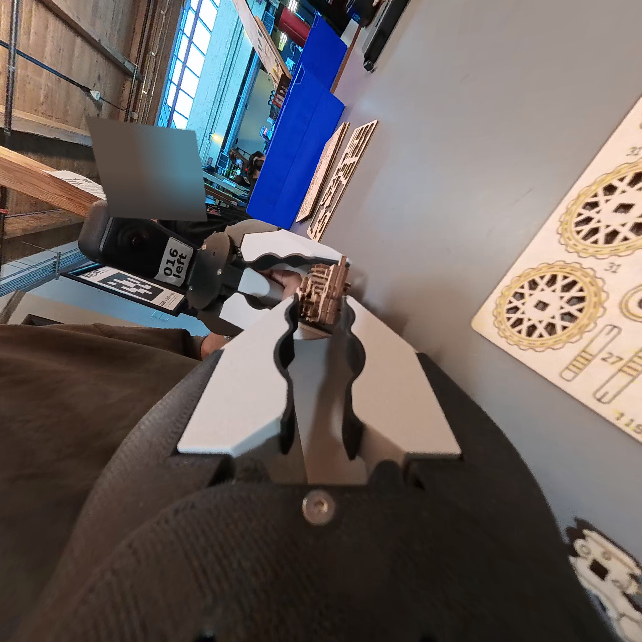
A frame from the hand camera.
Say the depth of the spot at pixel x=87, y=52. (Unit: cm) 352.1
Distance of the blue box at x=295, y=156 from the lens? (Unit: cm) 55.2
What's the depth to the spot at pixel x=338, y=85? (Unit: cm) 68.9
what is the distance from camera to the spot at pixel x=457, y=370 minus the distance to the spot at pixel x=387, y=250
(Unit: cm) -9.0
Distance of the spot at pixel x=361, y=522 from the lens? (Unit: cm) 4.8
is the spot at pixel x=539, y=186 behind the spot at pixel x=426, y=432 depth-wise yes
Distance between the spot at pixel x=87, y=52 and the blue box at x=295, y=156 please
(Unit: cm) 528.2
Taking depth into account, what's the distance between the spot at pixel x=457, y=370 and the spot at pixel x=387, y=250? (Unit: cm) 12.0
